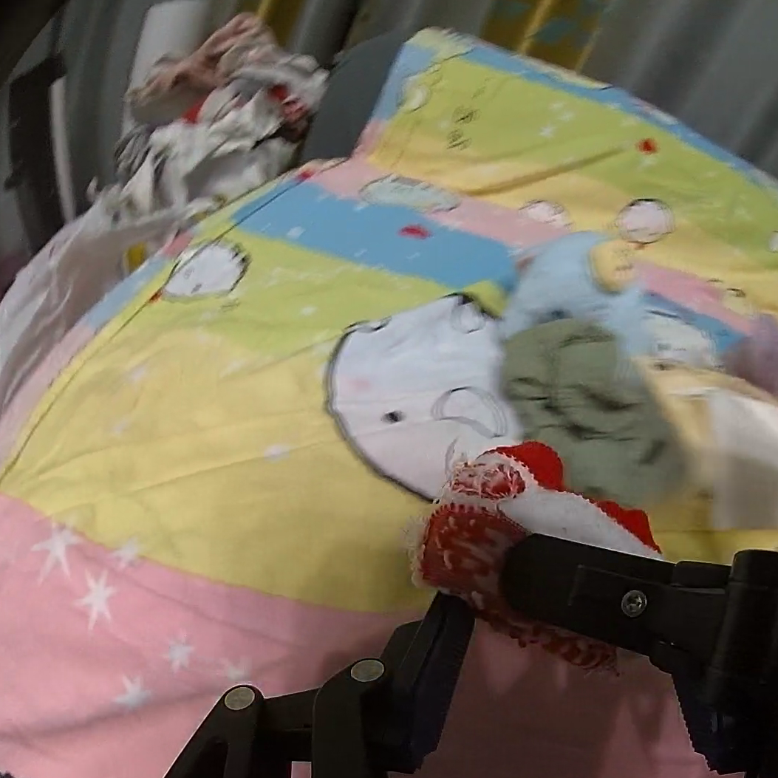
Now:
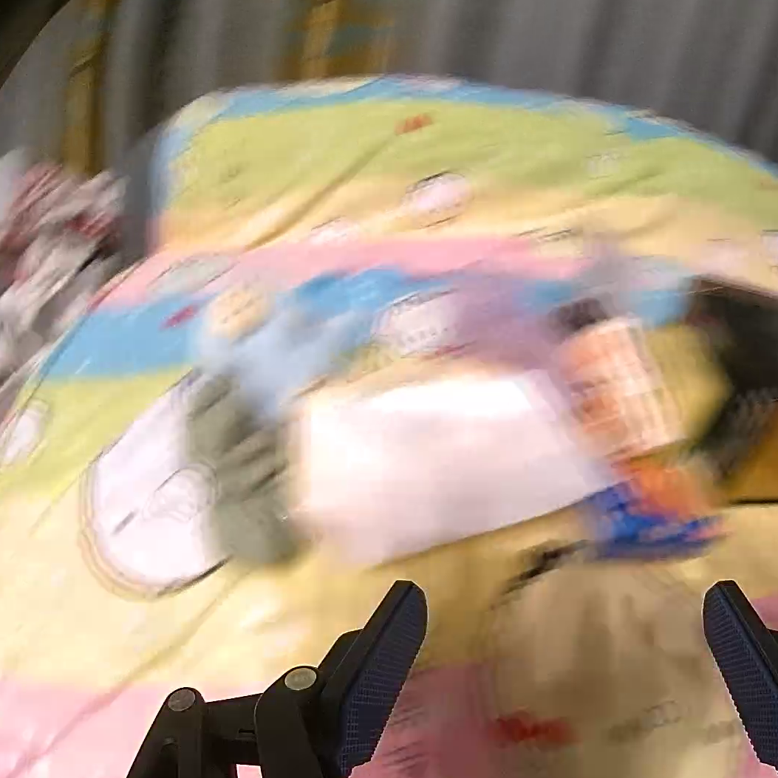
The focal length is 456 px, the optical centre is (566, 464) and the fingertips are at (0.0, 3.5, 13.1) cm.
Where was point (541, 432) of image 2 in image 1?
out of view
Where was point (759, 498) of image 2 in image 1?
out of view
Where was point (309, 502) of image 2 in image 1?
[692, 465]
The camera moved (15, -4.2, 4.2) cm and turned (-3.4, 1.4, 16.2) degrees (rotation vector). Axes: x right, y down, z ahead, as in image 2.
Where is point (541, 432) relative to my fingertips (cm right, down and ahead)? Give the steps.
Same point in image 1: out of view, so can't triangulate
Depth by eye ~ 19.8 cm
Right of the camera = (x - centre x) * depth / focal length = (541 - 566) * 19.8 / 456 = -1.1 cm
Down from the camera = (y - centre y) * depth / focal length = (432 - 464) * 19.8 / 456 = -1.4 cm
From the fingertips = (right, down, depth) - fingertips = (-1.1, -1.4, 19.8) - (0.0, 3.5, 13.1) = (-1.1, -4.9, 6.7) cm
Between the fingers? no
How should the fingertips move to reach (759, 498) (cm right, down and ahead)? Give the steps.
Same point in image 1: out of view, so can't triangulate
Depth by eye ~ 27.7 cm
Right of the camera ~ 12.6 cm
Down from the camera ~ 2.2 cm
From the fingertips = (right, down, depth) - fingertips = (12.6, 2.2, 27.7) - (0.0, 3.5, 13.1) = (12.6, -1.3, 14.6) cm
Between the fingers? no
